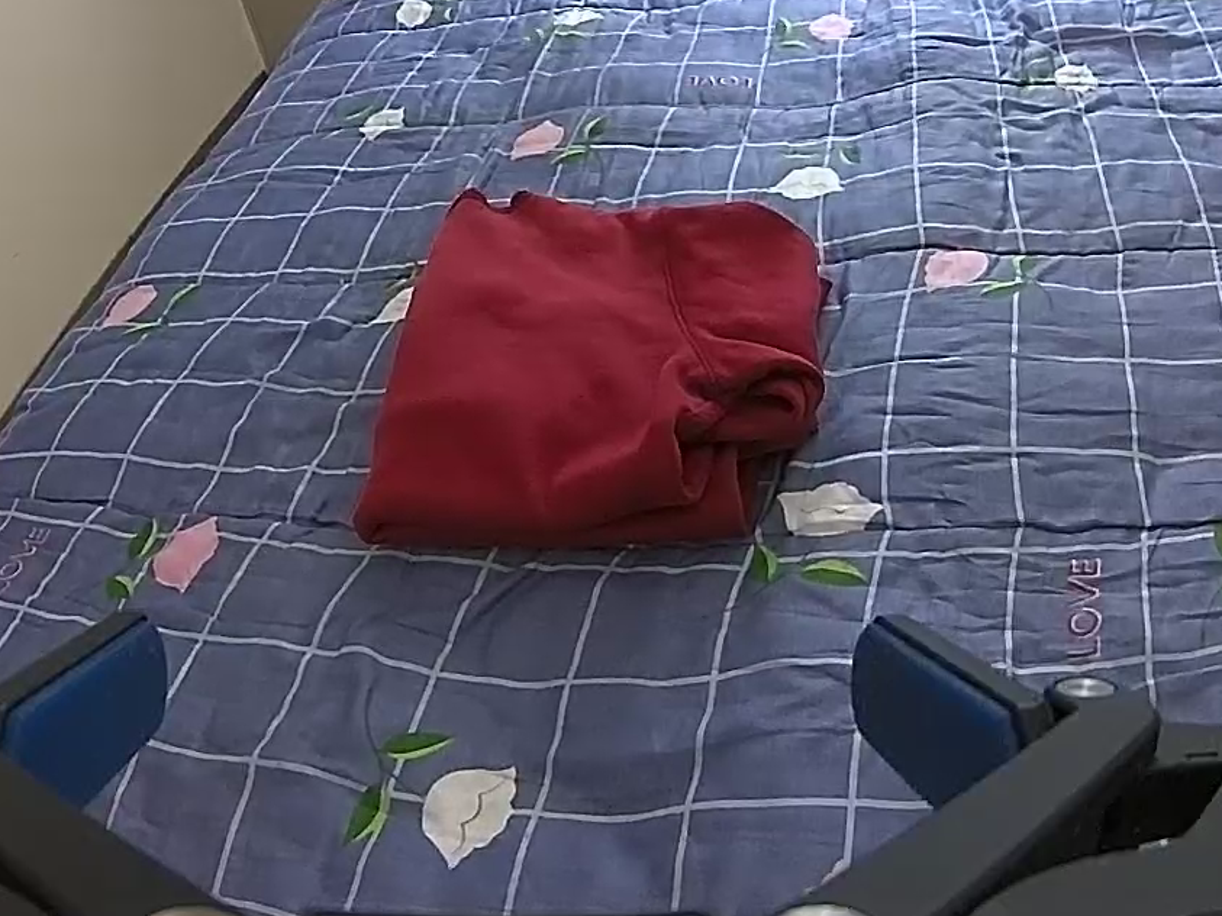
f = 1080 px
### Is the breadth of the dark red garment smaller than 23 inches?
yes

### Not the pixel distance, the real one: how far is the blue checked quilt near x=1147, y=428 from the dark red garment near x=599, y=374? Round it.
12 inches

### From the camera, how far is the blue checked quilt? Round it.
20 inches

